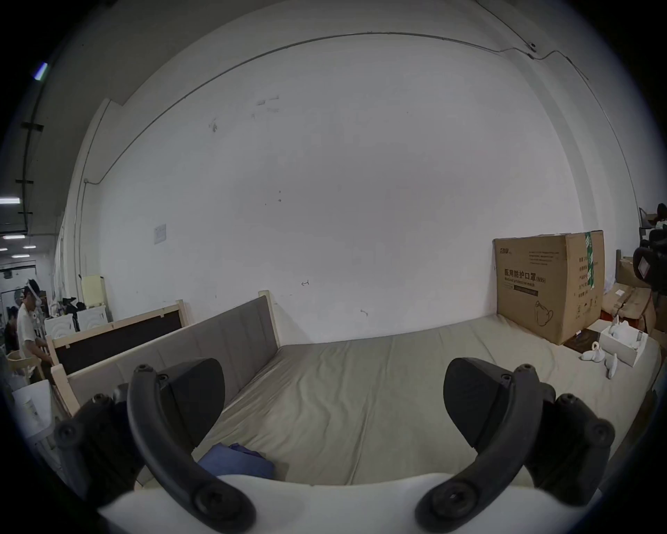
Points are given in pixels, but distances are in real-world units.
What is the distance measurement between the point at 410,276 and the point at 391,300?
184mm

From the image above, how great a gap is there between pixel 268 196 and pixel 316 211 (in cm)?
34.8

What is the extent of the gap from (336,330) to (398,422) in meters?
0.769

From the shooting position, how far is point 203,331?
2.037 ft

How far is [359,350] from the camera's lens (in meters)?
1.006

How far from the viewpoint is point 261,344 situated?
1.009 metres

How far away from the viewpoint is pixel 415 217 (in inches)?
42.95

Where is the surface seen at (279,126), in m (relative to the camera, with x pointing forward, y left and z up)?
(1.164, 0.390, 1.023)

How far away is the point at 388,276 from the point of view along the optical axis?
1.138 meters

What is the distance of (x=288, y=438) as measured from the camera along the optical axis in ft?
1.460

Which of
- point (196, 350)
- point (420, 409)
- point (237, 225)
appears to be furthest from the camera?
point (237, 225)

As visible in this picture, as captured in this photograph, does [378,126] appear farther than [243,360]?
Yes

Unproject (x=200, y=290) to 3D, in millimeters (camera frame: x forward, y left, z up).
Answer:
(1328, 1044, -175)

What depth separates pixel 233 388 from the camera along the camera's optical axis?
68.4 centimetres

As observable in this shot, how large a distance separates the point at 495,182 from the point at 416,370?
1.304m

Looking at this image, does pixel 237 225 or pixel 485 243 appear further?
pixel 237 225

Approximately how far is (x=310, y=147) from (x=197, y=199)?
0.986m

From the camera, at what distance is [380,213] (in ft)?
3.672

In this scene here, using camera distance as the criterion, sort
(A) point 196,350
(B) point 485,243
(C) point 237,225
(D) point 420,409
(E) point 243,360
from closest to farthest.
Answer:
(D) point 420,409, (A) point 196,350, (E) point 243,360, (B) point 485,243, (C) point 237,225

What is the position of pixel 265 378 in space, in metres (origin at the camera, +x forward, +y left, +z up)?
(0.829, 0.328, -0.534)

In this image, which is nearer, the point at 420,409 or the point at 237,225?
the point at 420,409

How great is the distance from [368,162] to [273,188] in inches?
24.85

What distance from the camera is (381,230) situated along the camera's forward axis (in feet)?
3.692
